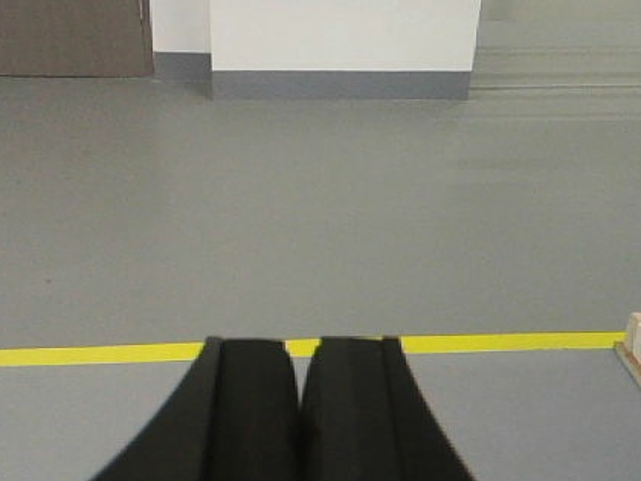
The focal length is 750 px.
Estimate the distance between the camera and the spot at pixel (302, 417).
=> 10 centimeters, roughly.
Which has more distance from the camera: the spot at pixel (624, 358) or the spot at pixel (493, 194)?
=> Probably the spot at pixel (493, 194).
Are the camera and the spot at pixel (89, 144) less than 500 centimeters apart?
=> Yes.
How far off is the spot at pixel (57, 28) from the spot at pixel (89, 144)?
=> Around 71 centimeters, point to point.
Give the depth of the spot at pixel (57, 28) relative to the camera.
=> It's 280 centimeters away.
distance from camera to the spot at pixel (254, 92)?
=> I'd estimate 273 centimeters.
